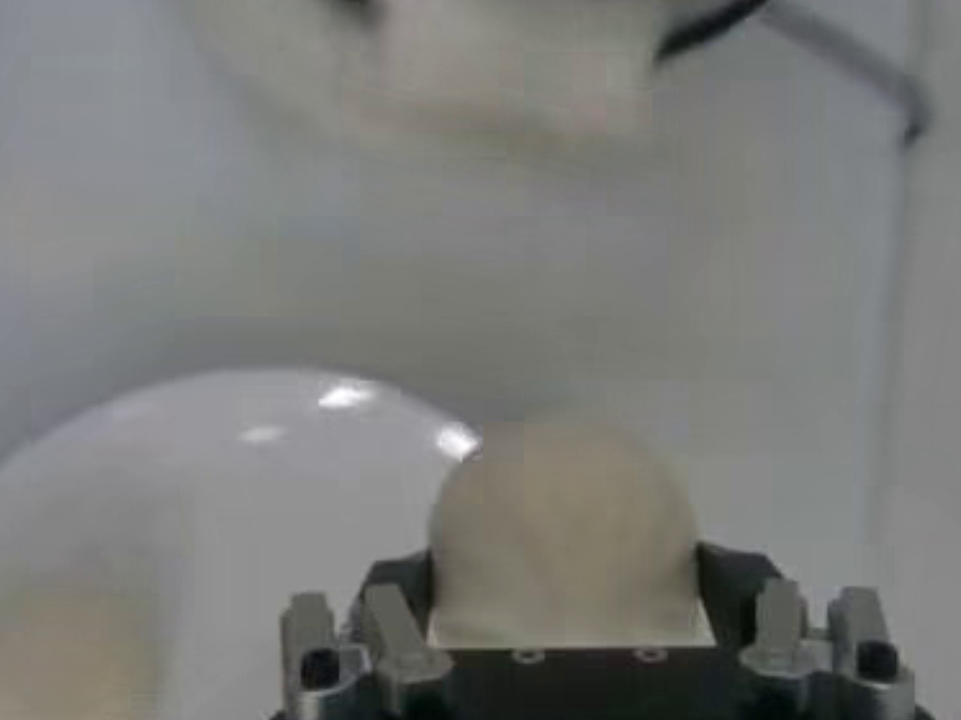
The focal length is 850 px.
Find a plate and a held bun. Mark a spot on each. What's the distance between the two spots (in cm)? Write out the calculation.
Plate: at (37, 505), depth: about 34.4 cm
Held bun: at (564, 528), depth: about 21.6 cm
Difference in the image plane: about 21.1 cm
Depth difference = 34.4 - 21.6 = 12.8 cm
Straight-line distance = sqrt(difference in the image plane^2 + depth difference^2) = sqrt(21.1^2 + 12.8^2) = 24.7 cm
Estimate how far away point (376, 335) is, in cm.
40.3
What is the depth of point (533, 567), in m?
0.212
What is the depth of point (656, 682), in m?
0.154
